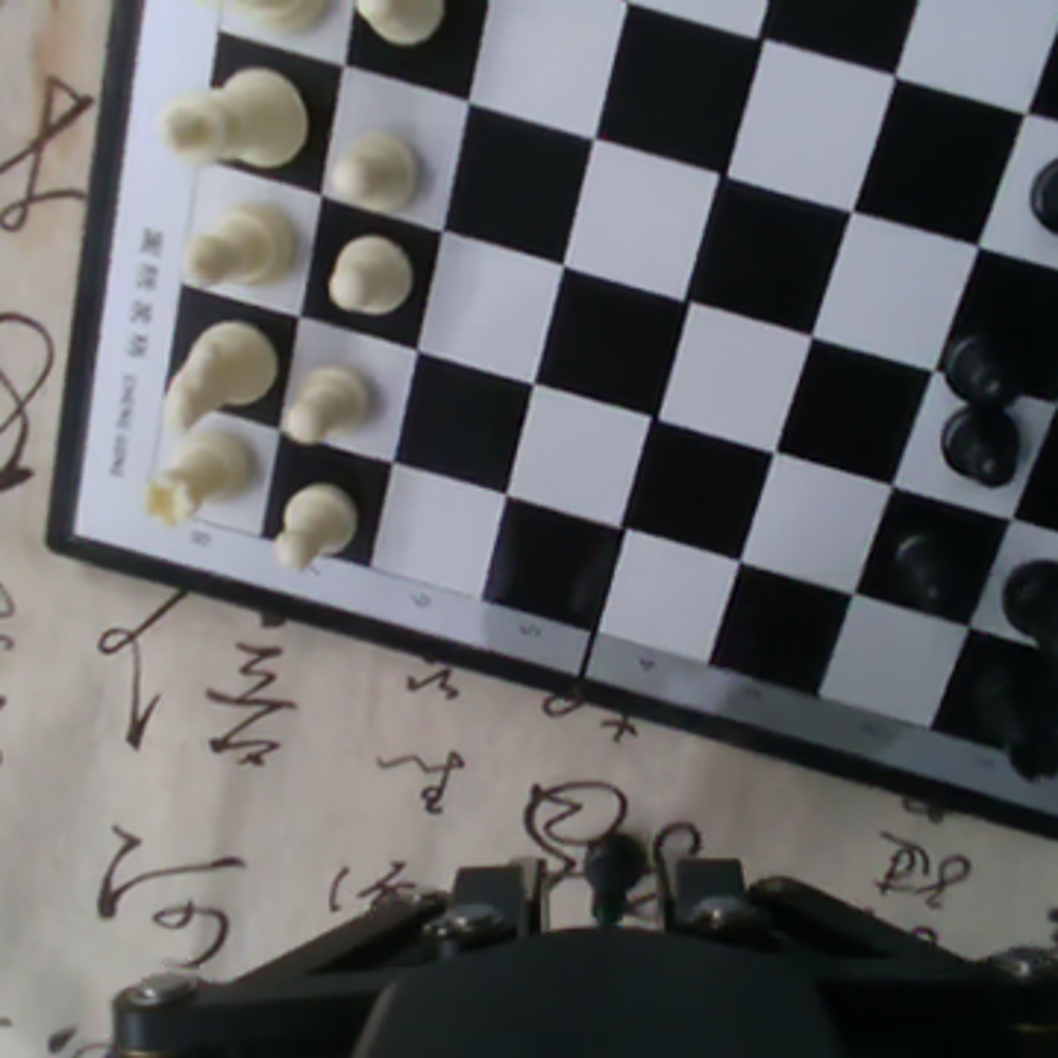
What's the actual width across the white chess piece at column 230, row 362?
1.3 centimetres.
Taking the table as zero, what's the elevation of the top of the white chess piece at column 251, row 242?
4.4 centimetres.
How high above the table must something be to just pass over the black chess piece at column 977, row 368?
2.9 centimetres.
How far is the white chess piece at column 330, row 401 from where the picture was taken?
23.8 centimetres.
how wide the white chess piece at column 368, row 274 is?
1.5 centimetres.
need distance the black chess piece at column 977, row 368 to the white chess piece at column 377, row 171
10.5 centimetres.
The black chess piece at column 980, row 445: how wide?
1.3 centimetres.
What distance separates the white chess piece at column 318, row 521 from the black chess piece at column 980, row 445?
12.0 centimetres.
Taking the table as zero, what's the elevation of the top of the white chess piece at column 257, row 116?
5.2 centimetres.
